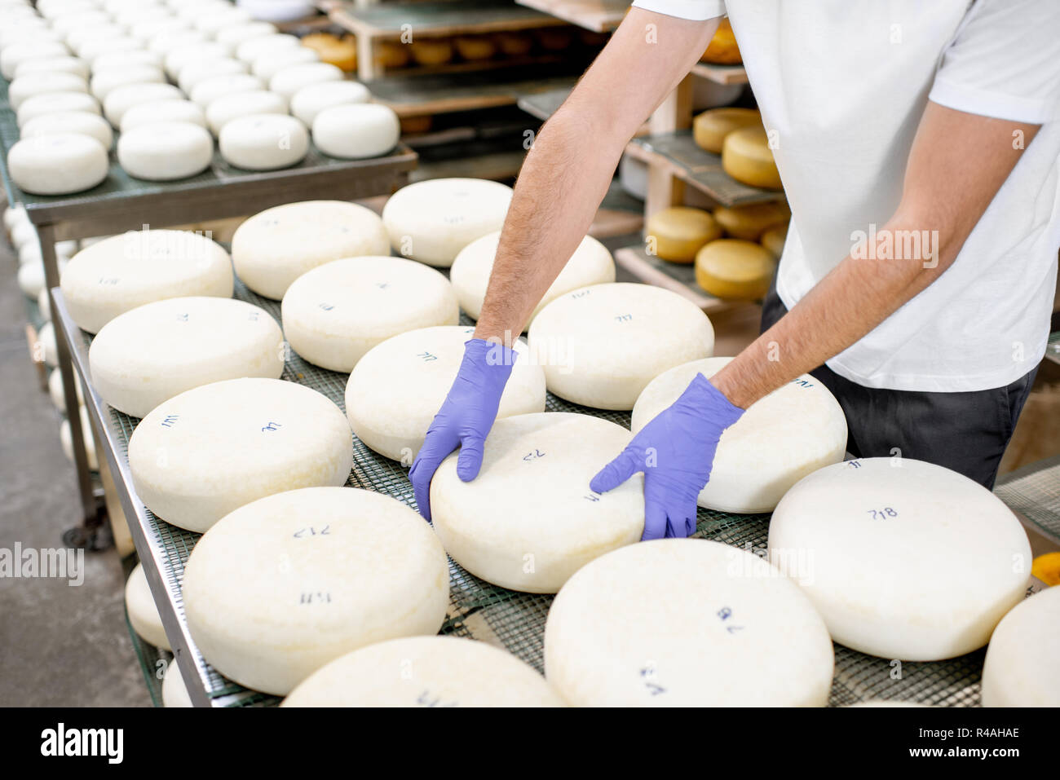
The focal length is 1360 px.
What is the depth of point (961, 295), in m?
1.646
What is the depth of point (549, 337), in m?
1.718
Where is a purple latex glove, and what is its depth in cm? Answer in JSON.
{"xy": [463, 416], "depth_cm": 149.3}
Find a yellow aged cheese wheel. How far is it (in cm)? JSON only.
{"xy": [735, 269], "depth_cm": 284.8}
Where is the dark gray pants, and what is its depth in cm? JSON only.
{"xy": [923, 417], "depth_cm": 171.5}
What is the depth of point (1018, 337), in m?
1.681
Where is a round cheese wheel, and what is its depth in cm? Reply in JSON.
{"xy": [685, 631], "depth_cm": 126.6}
